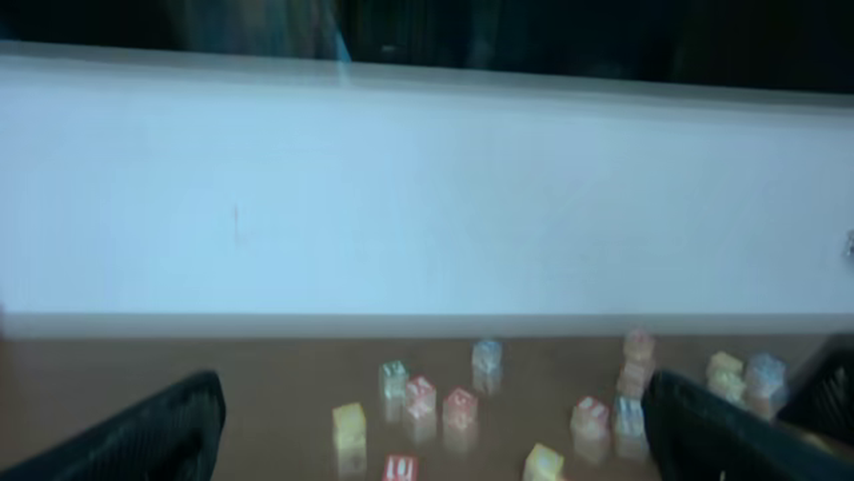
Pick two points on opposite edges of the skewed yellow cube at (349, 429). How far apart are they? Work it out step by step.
Real size: about 4.2 cm
Edge pixels: (348, 405), (350, 446)
Apparent size = sqrt((350 - 348)^2 + (446 - 405)^2) = 41 px
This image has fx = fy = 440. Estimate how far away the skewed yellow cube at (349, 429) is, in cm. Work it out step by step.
Distance = focal length * real size / apparent size = 440 * 4.2 / 41 = 45.1 cm
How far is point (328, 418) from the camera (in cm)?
49.9
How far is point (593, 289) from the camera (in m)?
0.731
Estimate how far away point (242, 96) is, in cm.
56.3
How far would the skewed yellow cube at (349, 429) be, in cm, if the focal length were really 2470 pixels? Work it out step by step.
Distance = focal length * real size / apparent size = 2470 * 4.2 / 41 = 253.0 cm
